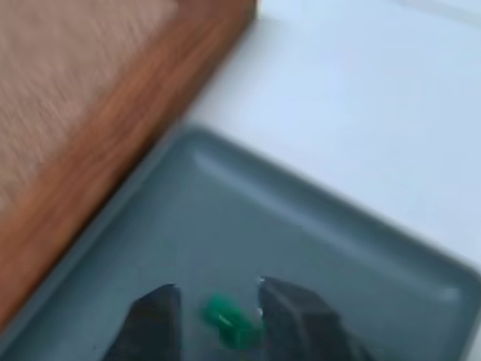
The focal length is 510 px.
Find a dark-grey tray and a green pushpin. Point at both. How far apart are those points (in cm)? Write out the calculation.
Dark-grey tray: pixel (208, 219), depth ≈ 13.8 cm
Green pushpin: pixel (236, 329), depth ≈ 12.4 cm
Gap across the image ≈ 2.8 cm
Depth gap = 13.8 - 12.4 = 1.4 cm
Distance = sqrt(gap across the image^2 + depth gap^2) = sqrt(2.8^2 + 1.4^2) = 3.1 cm
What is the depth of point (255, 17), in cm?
18.0
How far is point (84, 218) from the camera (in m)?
0.128
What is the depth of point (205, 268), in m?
0.133
